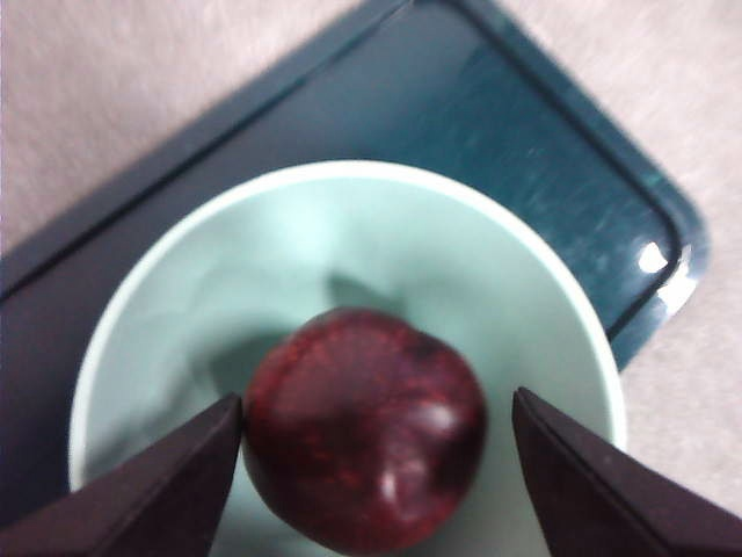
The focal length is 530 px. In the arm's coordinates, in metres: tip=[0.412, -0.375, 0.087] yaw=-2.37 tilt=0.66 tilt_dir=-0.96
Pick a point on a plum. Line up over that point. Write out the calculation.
Plum: pixel (365, 429)
Going straight down, the gripper lands at: (384, 405)
Gap right in the picture ≈ -0.006 m
Gap up in the picture ≈ -0.005 m
Picture right, in the arm's axes = (cos(yaw), sin(yaw)) = (cos(-2.37), sin(-2.37)) = (-0.717, -0.697)
Picture up, in the arm's axes = (-sin(yaw), cos(yaw)) = (0.697, -0.717)
Move = gap right × picture right + gap up × picture up = -0.006 × (-0.717, -0.697) + (-0.005) × (0.697, -0.717) = (0.001, 0.008) m
Goal = tip + move = (0.412, -0.375) + (0.001, 0.008) = (0.413, -0.367) m
Length of the move = √(0.001² + 0.008²) = 0.008 m
Lined up before the move (within 0.02 m)? 0.008 < 0.02, so yes
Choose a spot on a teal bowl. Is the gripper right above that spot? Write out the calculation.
Teal bowl: pixel (162, 301)
Going straight down, the gripper lands at: (384, 405)
Gap right in the picture ≈ -0.053 m
Gap up in the picture ≈ 0.025 m
Picture right, in the arm's axes = (cos(yaw), sin(yaw)) = (cos(-2.37), sin(-2.37)) = (-0.717, -0.697)
Picture up, in the arm's axes = (-sin(yaw), cos(yaw)) = (0.697, -0.717)
Move = gap right × picture right + gap up × picture up = -0.053 × (-0.717, -0.697) + 0.025 × (0.697, -0.717) = (0.055, 0.019) m
Goal = tip + move = (0.412, -0.375) + (0.055, 0.019) = (0.467, -0.356) m
Length of the move = √(0.055² + 0.019²) = 0.058 m
Lined up (within 0.02 m)? 0.058 ≥ 0.02, so no
